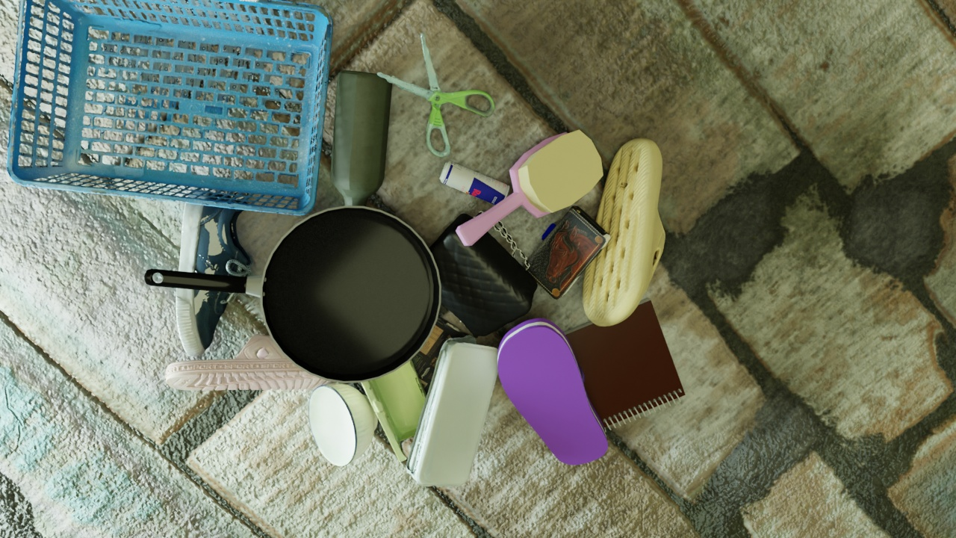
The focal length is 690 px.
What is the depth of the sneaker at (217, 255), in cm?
93.3
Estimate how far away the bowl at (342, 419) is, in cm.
99.1
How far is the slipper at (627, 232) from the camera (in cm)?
93.4
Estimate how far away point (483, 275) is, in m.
0.91
